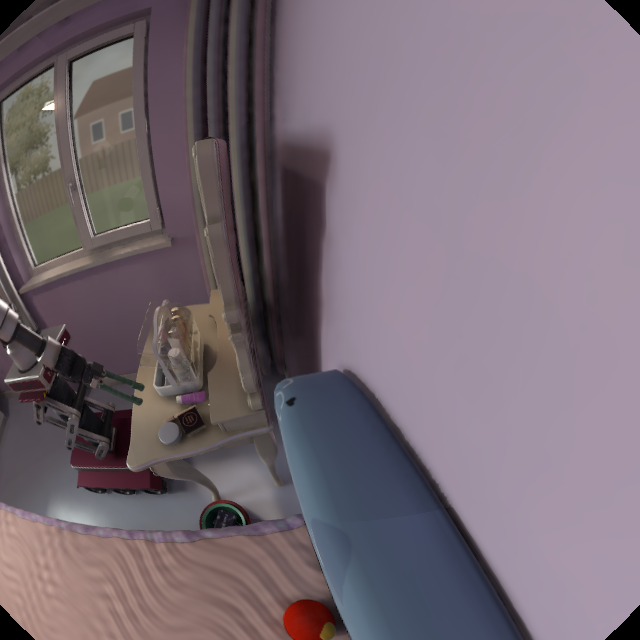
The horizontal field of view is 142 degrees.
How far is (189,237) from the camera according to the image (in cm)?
117.1

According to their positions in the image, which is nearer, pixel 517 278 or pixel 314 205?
pixel 517 278

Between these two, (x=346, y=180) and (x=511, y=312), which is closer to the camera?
(x=511, y=312)

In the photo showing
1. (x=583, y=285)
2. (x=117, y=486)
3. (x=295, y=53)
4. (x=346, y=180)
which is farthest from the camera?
(x=117, y=486)

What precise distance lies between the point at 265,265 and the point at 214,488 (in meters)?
1.136

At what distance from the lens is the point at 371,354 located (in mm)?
376

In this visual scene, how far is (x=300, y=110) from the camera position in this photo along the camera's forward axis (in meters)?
0.463

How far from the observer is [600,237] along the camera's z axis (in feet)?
0.224

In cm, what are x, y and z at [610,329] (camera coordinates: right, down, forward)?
(14.8, 0.5, 7.1)

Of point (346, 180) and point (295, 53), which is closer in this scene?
point (346, 180)

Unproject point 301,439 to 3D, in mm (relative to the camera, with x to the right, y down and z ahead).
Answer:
(-24, 157, 313)

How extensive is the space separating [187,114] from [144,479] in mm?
1684

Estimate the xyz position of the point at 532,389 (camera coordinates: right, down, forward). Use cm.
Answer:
(14.1, 4.6, 12.6)

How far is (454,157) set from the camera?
152 millimetres

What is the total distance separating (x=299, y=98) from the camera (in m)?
0.450

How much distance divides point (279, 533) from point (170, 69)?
1924mm

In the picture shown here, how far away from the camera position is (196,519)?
0.972m

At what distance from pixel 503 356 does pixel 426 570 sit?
0.717 ft

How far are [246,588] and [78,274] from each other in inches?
67.56

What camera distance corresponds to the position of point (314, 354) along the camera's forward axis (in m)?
0.767

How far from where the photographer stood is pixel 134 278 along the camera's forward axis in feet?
3.876

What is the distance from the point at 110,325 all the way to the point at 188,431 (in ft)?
3.931

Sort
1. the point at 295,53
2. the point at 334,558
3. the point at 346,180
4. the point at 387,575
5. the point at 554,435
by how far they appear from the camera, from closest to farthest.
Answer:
the point at 554,435, the point at 387,575, the point at 334,558, the point at 346,180, the point at 295,53
